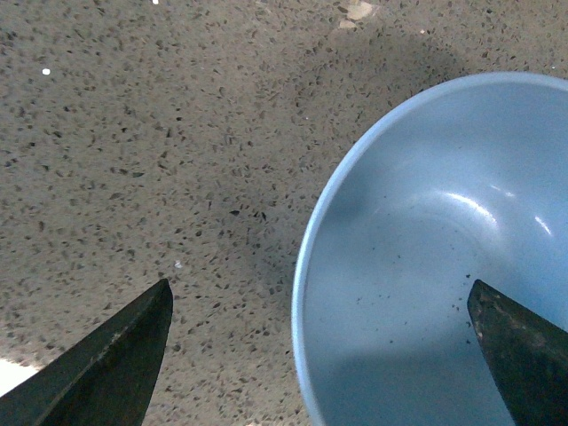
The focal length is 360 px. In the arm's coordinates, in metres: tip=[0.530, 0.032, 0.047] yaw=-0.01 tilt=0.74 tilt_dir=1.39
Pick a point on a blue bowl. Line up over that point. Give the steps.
Blue bowl: pixel (448, 197)
Going straight down, the gripper lands at: (288, 291)
Error right in the picture ≈ 0.065 m
Error up in the picture ≈ 0.040 m
Picture right, in the arm's axes = (cos(yaw), sin(yaw)) = (cos(-0.01), sin(-0.01)) = (1.000, -0.010)
Picture up, in the arm's axes = (-sin(yaw), cos(yaw)) = (0.010, 1.000)
Move = error right × picture right + error up × picture up = 0.065 × (1.000, -0.010) + 0.040 × (0.010, 1.000) = (0.065, 0.039) m
Target = tip + move = (0.530, 0.032) + (0.065, 0.039) = (0.595, 0.071) m
Length of the move = √(0.065² + 0.039²) = 0.076 m
Lined up already (within 0.02 m)? 0.076 ≥ 0.02, so no
